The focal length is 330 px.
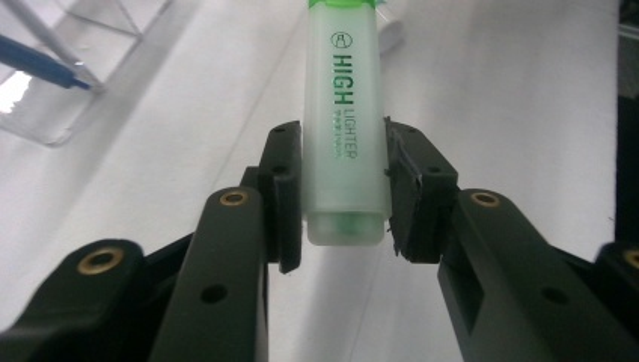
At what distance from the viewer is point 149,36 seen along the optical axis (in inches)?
8.16

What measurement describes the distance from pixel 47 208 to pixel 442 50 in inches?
9.47

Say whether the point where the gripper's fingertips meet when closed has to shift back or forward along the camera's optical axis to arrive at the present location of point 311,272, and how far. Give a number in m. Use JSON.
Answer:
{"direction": "forward", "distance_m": 0.047}

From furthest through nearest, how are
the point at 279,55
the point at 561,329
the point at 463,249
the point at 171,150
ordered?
1. the point at 279,55
2. the point at 171,150
3. the point at 463,249
4. the point at 561,329

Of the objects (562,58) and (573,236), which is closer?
(573,236)

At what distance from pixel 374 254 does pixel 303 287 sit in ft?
0.122

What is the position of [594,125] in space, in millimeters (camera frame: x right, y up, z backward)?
(158, 32, -187)

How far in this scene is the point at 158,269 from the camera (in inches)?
2.75

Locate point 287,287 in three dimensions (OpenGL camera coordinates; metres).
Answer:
(-0.015, -0.049, -0.153)

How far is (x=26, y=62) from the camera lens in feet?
0.513

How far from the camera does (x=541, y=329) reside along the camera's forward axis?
0.149ft

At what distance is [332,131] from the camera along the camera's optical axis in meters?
0.084

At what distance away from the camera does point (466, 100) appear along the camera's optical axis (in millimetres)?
192

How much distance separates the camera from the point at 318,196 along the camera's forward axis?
0.079 m

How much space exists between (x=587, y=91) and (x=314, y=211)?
0.210 m

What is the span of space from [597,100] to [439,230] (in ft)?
0.611

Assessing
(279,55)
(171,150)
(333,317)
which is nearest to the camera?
(333,317)

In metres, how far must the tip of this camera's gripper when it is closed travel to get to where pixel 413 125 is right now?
0.095

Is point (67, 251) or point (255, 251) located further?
point (67, 251)

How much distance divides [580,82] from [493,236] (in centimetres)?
19.7

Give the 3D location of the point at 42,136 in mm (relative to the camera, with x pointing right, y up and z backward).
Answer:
(-153, 25, -179)

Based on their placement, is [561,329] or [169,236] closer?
[561,329]

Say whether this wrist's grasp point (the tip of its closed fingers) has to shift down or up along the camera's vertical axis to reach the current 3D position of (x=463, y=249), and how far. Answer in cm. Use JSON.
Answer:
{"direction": "down", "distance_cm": 2.0}

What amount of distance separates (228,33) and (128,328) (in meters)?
0.196

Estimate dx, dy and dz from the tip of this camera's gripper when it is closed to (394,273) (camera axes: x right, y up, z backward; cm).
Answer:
(3.1, -4.9, -4.8)

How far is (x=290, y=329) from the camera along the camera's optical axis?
146mm

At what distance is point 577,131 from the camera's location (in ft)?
0.608
